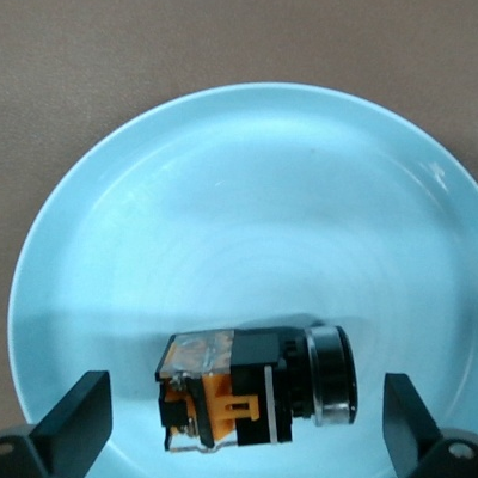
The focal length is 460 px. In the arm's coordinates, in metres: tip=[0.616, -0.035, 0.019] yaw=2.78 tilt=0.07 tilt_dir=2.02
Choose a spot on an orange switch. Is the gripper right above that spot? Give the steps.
Orange switch: at (255, 385)
Where the gripper would land: (247, 398)
Offset right in the picture ~ 0.003 m
Offset up in the picture ~ 0.010 m
Picture right, in the arm's axes = (cos(yaw), sin(yaw)) = (cos(2.78), sin(2.78)) = (-0.935, 0.354)
Picture up, in the arm's axes = (-sin(yaw), cos(yaw)) = (-0.354, -0.935)
Move = offset right * picture right + offset up * picture up = 0.003 * (-0.935, 0.354) + 0.010 * (-0.354, -0.935) = (-0.006, -0.008) m
Goal = tip + move = (0.616, -0.035) + (-0.006, -0.008) = (0.610, -0.043) m
Distance to move = sqrt((-0.006)**2 + (-0.008)**2) = 0.010 m
Lined up (within 0.02 m)? 0.010 < 0.02, so yes
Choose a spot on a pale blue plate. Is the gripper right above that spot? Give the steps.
Pale blue plate: at (249, 171)
Where the gripper would land: (247, 398)
Offset right in the picture ~ 0.003 m
Offset up in the picture ~ 0.079 m
Picture right, in the arm's axes = (cos(yaw), sin(yaw)) = (cos(2.78), sin(2.78)) = (-0.935, 0.354)
Picture up, in the arm's axes = (-sin(yaw), cos(yaw)) = (-0.354, -0.935)
Move = offset right * picture right + offset up * picture up = 0.003 * (-0.935, 0.354) + 0.079 * (-0.354, -0.935) = (-0.031, -0.073) m
Goal = tip + move = (0.616, -0.035) + (-0.031, -0.073) = (0.585, -0.108) m
Distance to move = sqrt((-0.031)**2 + (-0.073)**2) = 0.079 m
Lined up (within 0.02 m)? 0.079 >= 0.02, so no
